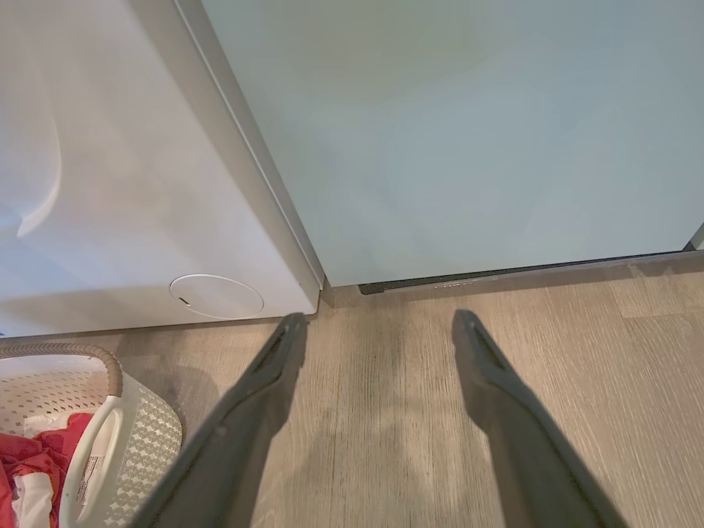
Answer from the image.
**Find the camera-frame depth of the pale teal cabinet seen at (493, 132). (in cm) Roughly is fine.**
The depth is 26 centimetres.

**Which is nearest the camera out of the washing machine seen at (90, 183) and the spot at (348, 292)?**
The washing machine seen at (90, 183) is closer.

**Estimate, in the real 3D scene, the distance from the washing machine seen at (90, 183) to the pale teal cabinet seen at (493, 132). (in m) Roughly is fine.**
They're about 0.33 metres apart.

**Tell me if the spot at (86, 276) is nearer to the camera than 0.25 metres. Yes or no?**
no

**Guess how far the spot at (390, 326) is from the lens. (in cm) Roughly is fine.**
48 centimetres.

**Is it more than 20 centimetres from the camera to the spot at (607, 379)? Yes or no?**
yes

